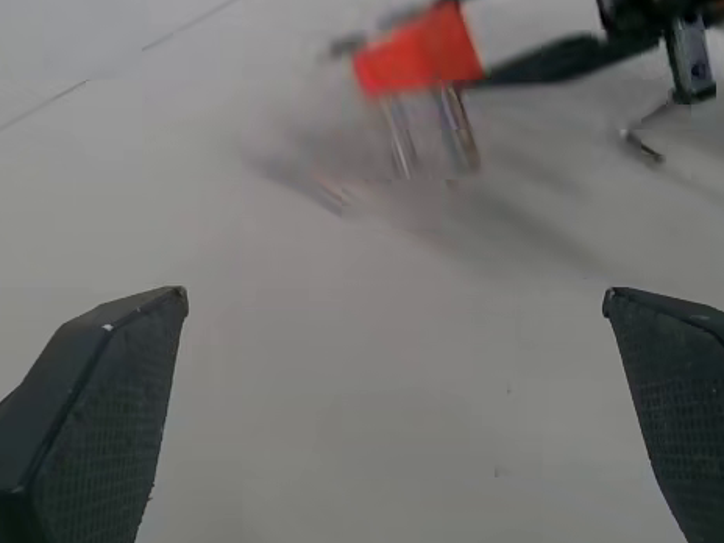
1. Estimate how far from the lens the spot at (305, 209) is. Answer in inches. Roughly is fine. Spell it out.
nine inches
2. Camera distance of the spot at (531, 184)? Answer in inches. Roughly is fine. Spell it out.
ten inches
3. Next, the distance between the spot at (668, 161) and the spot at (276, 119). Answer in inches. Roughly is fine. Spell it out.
seven inches
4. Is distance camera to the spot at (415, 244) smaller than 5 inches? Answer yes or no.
no
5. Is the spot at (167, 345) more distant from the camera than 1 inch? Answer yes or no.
yes
